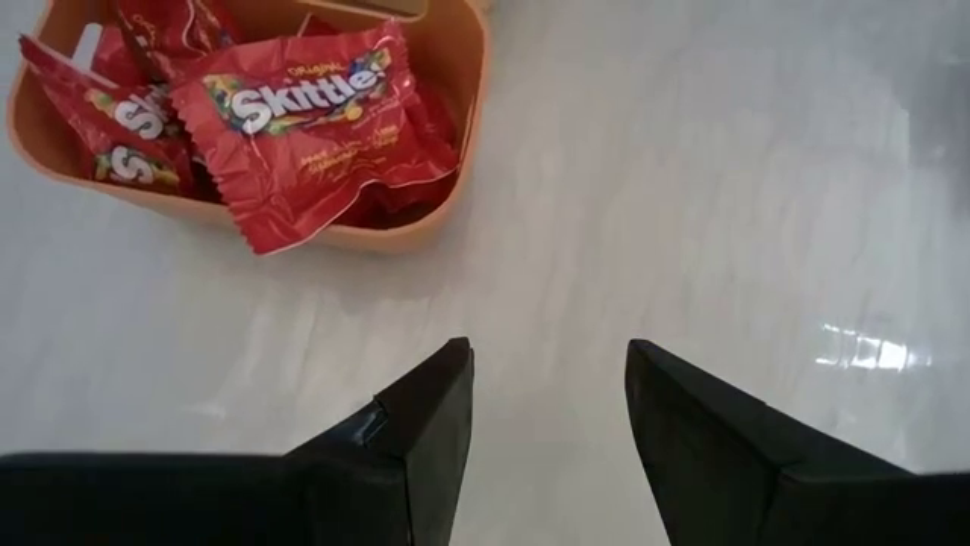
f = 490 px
Query: Does a 4 cm opening suffice to grasp the red candy pack seen at x=291, y=103 across its width?
Result: No.
Query: The red candy packet seen at x=126, y=129 and the orange tray seen at x=446, y=32: which is further from the camera?
Result: The orange tray.
Query: Depth to the red candy pack seen at x=291, y=103, please.
Result: About 16.1 cm.
